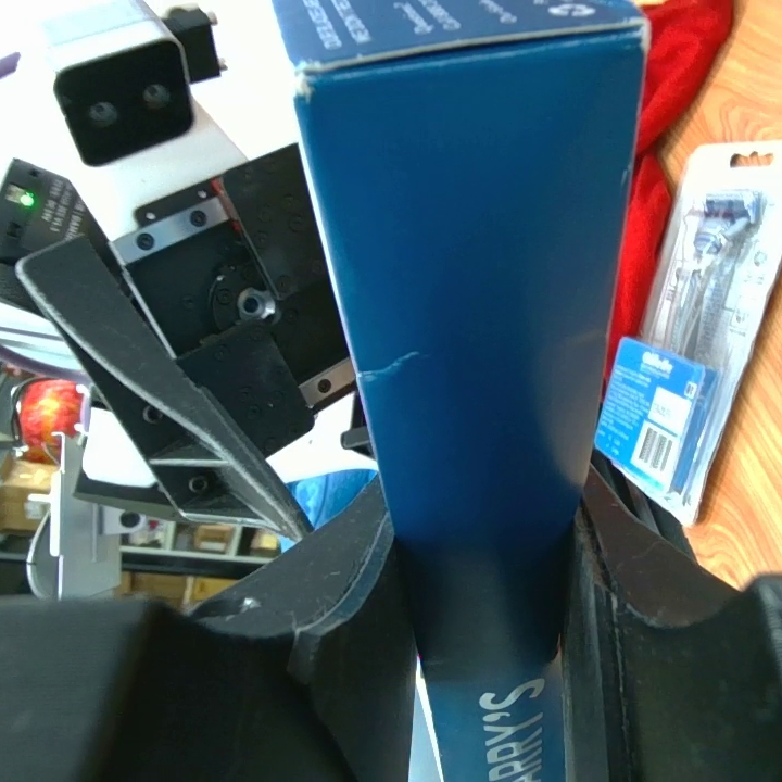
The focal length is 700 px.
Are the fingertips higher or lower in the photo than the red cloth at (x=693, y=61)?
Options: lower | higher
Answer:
lower
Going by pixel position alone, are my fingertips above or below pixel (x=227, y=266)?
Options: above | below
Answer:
below
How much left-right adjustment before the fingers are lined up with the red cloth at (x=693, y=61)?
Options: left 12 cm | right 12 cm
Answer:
right 12 cm
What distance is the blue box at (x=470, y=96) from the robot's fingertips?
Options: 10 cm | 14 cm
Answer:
10 cm
